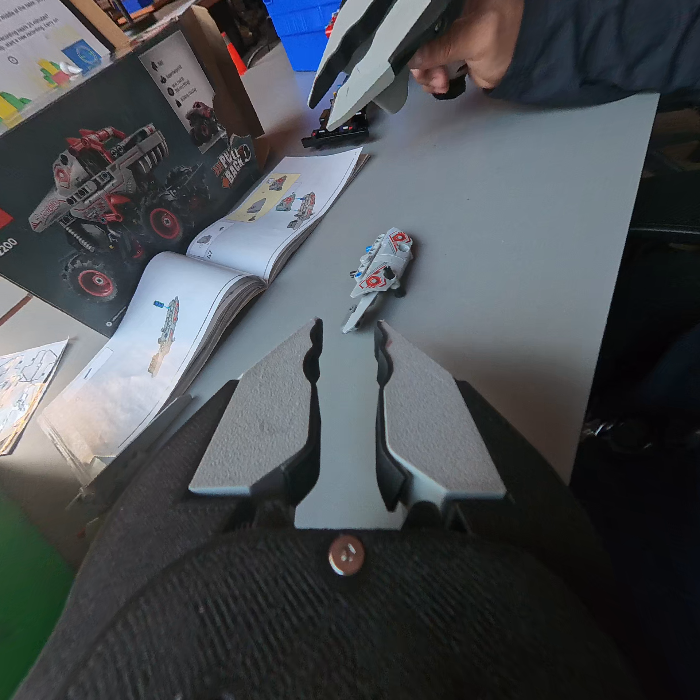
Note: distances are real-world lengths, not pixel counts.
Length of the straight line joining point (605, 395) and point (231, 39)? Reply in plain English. As the crow flies, point (605, 395) to point (231, 39) is 429.3 cm.
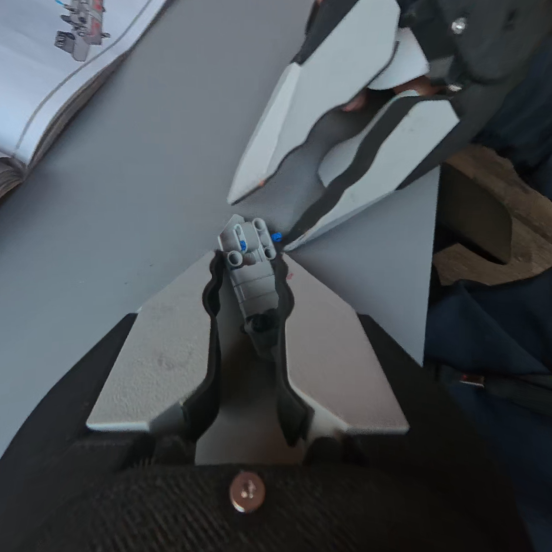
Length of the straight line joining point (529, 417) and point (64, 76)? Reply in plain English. As the crow flies, point (529, 417) to point (64, 76) is 34.4 cm.
